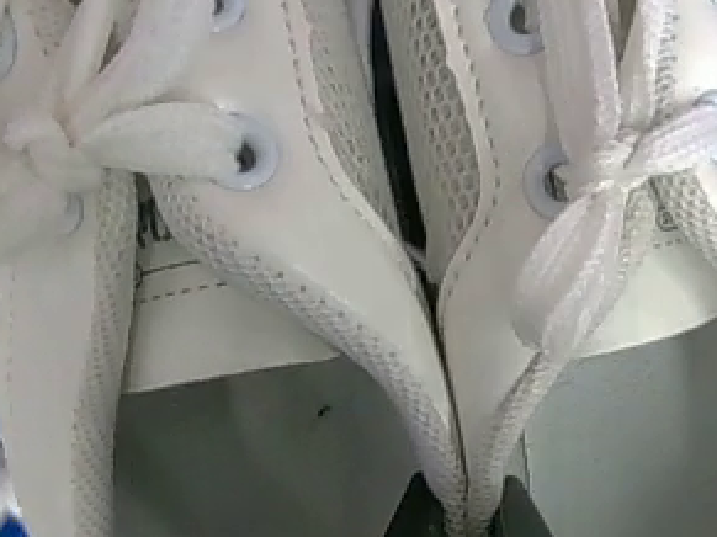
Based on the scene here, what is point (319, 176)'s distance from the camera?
115mm

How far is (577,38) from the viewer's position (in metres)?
0.111

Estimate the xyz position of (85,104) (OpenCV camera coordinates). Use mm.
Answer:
(-30, -18, 114)

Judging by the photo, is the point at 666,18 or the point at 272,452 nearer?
the point at 666,18

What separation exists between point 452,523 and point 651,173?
49mm

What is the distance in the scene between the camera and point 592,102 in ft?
0.359

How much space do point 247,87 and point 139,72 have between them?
12 millimetres

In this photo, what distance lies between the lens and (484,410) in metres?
0.117

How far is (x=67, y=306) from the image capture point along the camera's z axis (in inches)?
4.78

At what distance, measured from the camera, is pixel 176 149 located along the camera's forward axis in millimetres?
112

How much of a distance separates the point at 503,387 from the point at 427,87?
39 mm

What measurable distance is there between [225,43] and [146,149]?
0.016 m

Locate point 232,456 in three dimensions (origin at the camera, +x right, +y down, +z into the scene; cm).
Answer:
(-1.8, 2.7, 14.2)

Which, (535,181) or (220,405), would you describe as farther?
(220,405)

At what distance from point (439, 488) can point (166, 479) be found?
4.2cm

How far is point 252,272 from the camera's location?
4.46 inches

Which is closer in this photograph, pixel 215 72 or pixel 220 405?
pixel 215 72

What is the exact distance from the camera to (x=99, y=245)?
4.69 inches

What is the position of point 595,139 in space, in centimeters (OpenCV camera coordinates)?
(2.7, -1.5, 10.9)

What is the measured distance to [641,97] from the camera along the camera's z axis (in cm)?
11.0
